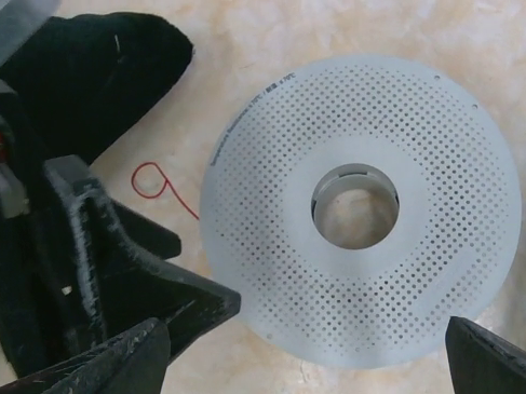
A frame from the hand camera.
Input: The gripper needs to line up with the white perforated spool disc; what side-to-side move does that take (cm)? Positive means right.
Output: 2.4
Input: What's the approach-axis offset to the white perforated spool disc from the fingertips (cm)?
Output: 8.2
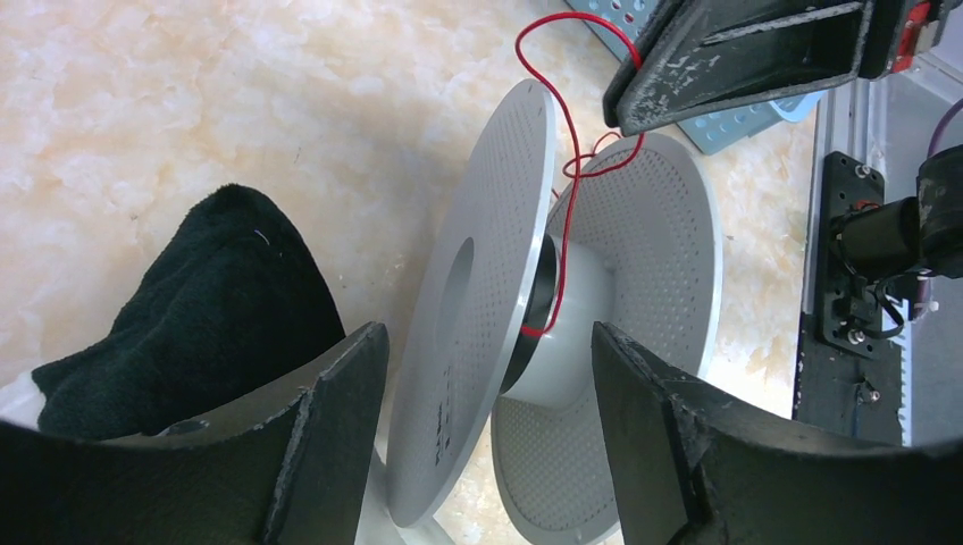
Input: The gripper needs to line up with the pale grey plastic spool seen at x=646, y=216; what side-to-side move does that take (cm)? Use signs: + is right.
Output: 6.5
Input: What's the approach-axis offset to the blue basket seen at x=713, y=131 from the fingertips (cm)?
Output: 27.7
